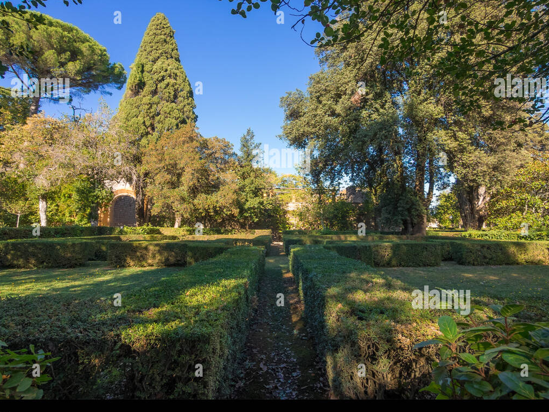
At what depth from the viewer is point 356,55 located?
1445cm

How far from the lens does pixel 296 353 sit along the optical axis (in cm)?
455

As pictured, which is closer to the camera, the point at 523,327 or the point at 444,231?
the point at 523,327

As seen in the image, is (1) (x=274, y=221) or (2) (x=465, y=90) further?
(1) (x=274, y=221)

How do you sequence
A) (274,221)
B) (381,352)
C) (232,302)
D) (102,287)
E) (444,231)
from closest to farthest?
(381,352)
(232,302)
(102,287)
(444,231)
(274,221)

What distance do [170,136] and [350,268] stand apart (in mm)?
20000

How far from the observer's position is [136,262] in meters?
11.7

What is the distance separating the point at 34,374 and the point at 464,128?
773 inches

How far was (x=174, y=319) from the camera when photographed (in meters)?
2.79

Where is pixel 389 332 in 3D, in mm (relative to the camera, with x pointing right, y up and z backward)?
(991, -1074, -2448)

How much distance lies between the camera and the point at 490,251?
38.1 feet

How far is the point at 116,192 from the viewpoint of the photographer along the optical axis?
90.4ft

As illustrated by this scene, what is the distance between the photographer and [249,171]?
26.2m

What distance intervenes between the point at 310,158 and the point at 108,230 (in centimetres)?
1528

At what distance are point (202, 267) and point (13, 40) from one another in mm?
21649

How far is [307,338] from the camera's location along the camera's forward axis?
506 centimetres

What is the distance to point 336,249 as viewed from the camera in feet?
34.5

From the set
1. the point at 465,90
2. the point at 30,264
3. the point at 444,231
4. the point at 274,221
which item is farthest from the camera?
the point at 274,221

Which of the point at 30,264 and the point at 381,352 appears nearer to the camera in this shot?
the point at 381,352

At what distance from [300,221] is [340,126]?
1360 cm

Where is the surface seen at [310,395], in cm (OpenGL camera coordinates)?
(44, -223, -347)

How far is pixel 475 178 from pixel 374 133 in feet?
20.3

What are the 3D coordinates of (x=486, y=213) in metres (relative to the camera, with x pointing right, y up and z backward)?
(16.90, -0.52, -21.64)
